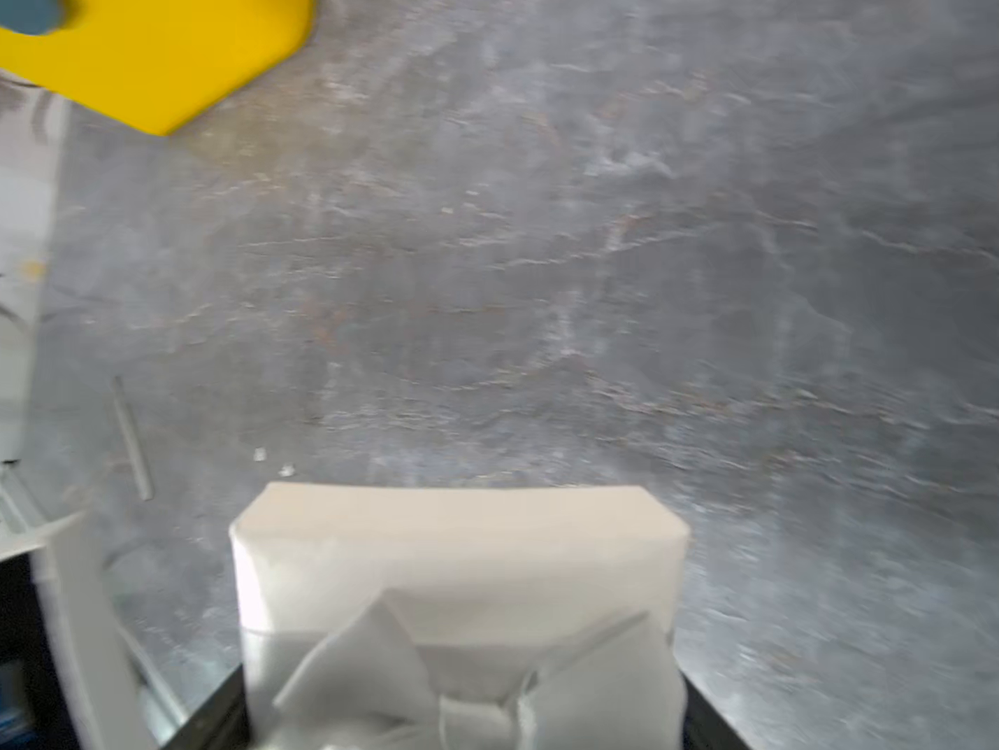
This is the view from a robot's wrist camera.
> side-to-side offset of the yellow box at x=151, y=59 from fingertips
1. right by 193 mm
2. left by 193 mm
2. left by 193 mm
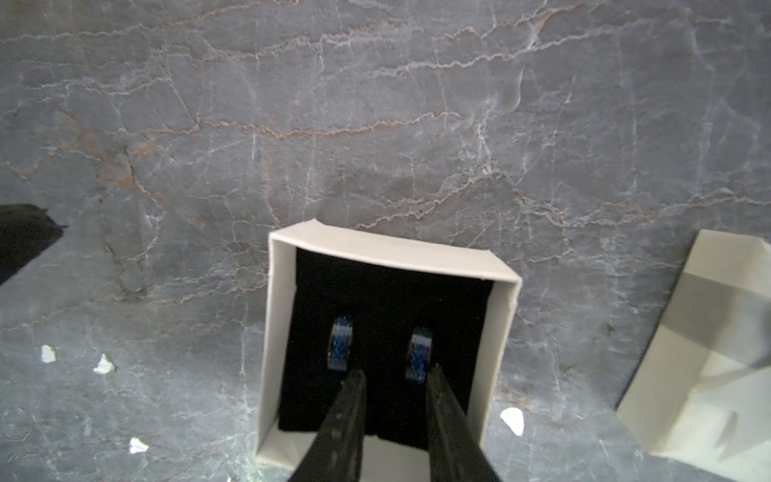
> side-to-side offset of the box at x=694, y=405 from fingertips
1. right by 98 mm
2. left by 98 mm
1. right by 98 mm
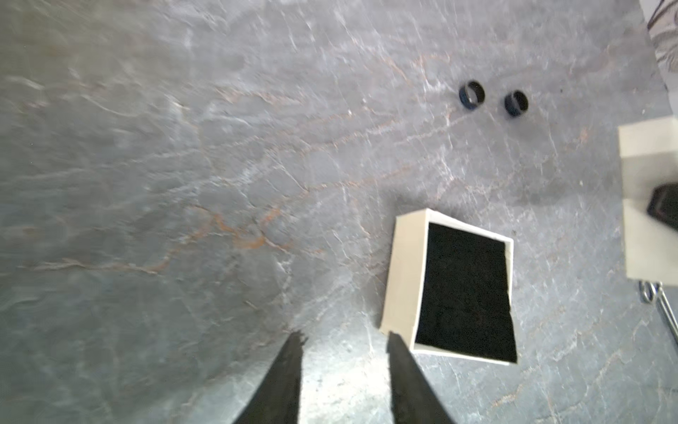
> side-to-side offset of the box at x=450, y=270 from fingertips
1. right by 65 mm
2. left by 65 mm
1. right by 65 mm
